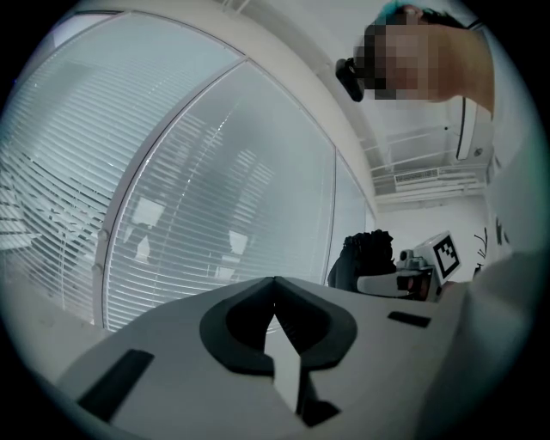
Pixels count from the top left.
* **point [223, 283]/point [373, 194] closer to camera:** point [223, 283]
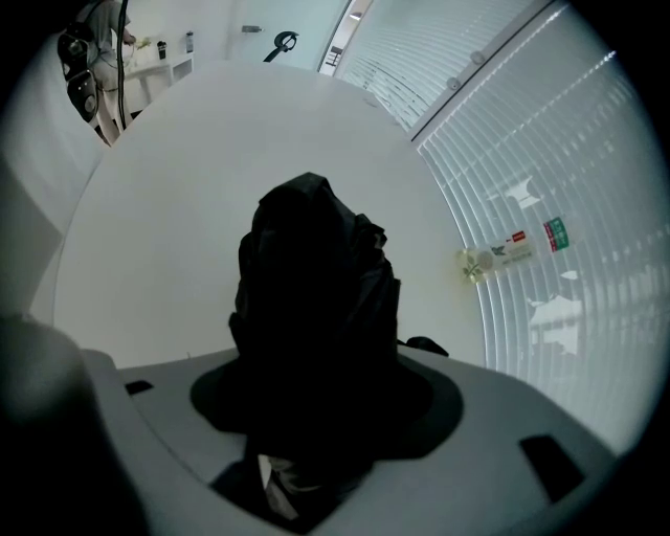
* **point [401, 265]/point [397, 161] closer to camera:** point [401, 265]
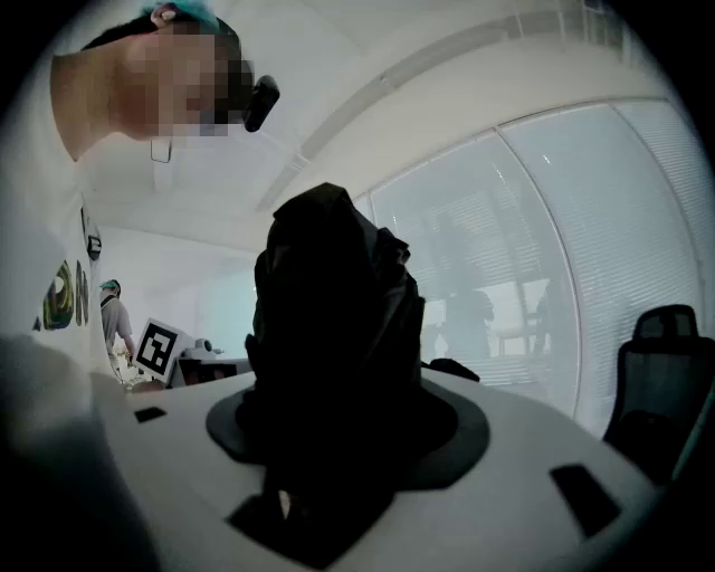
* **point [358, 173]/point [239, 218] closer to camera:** point [358, 173]
